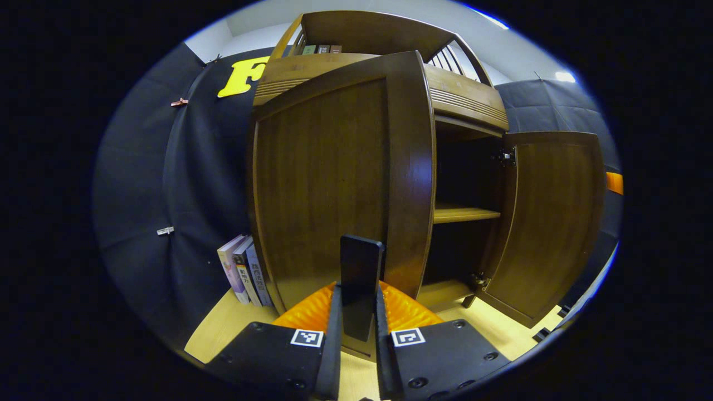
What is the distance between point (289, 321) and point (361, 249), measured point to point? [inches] 2.4 inches
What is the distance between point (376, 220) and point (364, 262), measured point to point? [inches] 1.4 inches
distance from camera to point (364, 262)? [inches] 3.7 inches
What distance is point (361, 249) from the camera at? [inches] 3.8 inches
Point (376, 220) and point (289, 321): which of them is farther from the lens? Point (376, 220)
